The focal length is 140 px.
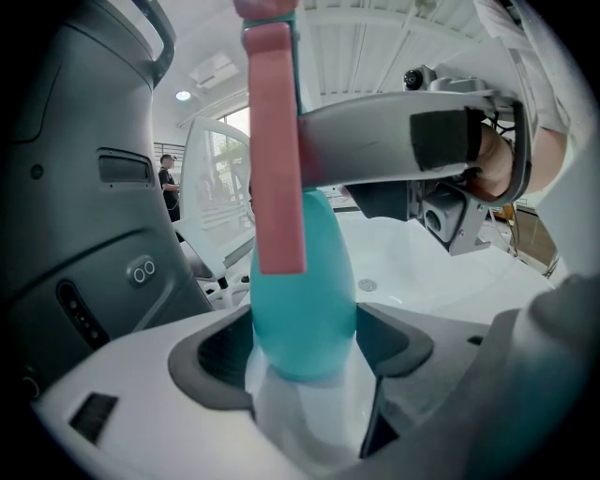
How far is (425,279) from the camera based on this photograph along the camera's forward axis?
0.341m

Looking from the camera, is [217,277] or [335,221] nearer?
[335,221]

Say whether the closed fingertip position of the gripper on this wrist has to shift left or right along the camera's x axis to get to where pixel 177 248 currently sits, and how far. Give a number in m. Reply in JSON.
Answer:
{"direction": "left", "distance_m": 0.286}

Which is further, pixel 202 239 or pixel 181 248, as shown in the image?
pixel 202 239

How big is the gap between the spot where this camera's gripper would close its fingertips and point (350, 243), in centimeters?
48.2

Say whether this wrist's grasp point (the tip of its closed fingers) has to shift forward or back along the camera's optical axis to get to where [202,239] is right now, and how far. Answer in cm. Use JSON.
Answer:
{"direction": "forward", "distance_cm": 32.4}

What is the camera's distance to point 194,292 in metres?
0.268

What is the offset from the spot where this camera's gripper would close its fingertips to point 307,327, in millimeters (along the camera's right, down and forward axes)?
(-4, 7, -26)

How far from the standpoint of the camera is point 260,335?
95 millimetres

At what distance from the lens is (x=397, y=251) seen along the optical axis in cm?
48.9

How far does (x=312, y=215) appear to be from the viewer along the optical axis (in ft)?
0.269

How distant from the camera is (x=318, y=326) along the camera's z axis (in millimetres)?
84

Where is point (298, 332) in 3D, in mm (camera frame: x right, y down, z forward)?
(-2, 65, 85)

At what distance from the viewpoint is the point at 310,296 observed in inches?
3.23

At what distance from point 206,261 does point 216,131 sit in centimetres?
44.0

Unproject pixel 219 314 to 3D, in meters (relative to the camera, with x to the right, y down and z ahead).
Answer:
(-0.056, 0.053, 0.081)

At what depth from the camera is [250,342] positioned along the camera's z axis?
9.5 centimetres

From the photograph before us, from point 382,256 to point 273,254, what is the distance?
568mm

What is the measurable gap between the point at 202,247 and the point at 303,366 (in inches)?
18.87

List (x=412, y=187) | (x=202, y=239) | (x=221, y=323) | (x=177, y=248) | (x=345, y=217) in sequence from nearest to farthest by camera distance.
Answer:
1. (x=221, y=323)
2. (x=412, y=187)
3. (x=177, y=248)
4. (x=202, y=239)
5. (x=345, y=217)

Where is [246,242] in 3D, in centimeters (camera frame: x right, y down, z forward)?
(-26.2, 2.7, 63.3)

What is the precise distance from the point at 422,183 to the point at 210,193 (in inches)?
23.46

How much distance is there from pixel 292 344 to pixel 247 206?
783 millimetres

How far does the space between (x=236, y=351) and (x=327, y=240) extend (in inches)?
3.94

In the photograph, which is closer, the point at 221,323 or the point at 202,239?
the point at 221,323

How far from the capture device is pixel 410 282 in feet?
1.212

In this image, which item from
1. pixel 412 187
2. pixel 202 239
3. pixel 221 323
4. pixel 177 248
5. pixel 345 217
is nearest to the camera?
pixel 221 323
